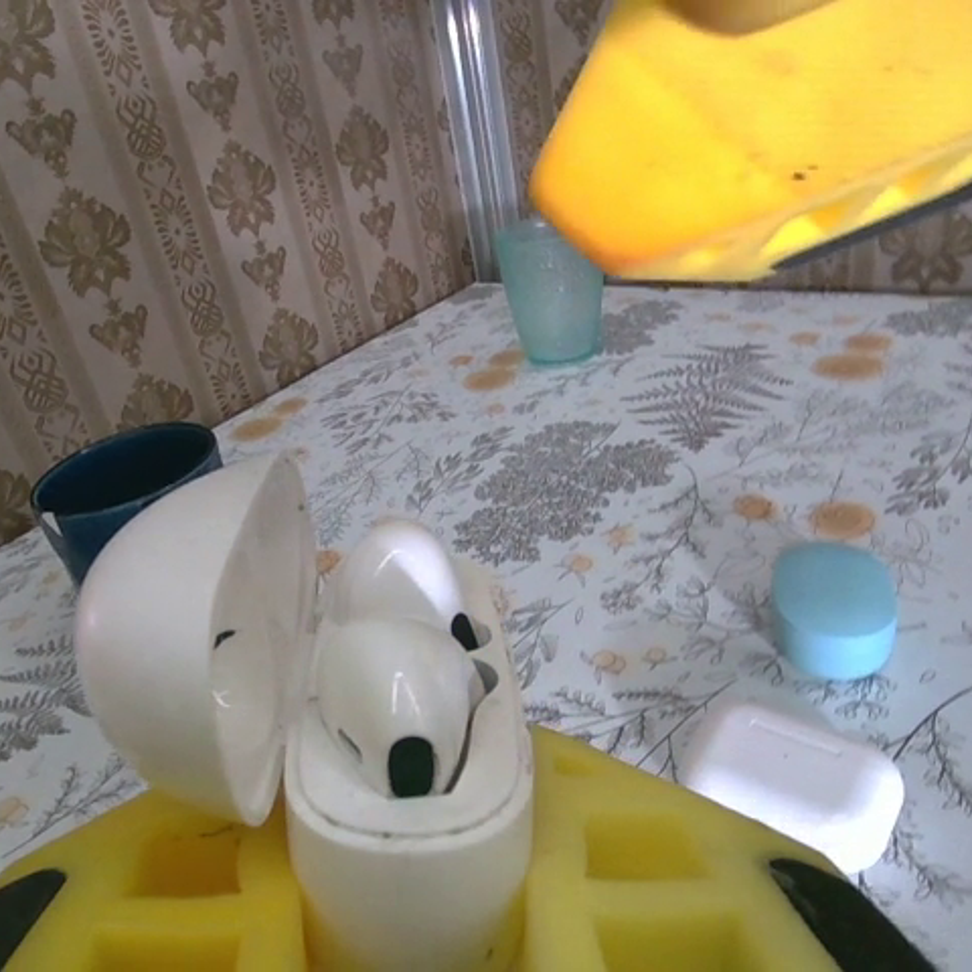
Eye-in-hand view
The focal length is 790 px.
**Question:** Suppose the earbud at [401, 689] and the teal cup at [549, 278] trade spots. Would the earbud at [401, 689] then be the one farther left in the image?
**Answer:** No

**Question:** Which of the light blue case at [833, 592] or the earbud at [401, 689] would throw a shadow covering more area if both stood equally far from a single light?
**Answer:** The light blue case

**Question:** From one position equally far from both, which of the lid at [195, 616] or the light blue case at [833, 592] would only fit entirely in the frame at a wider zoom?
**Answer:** The light blue case

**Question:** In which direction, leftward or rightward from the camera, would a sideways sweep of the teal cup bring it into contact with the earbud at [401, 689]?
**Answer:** Leftward

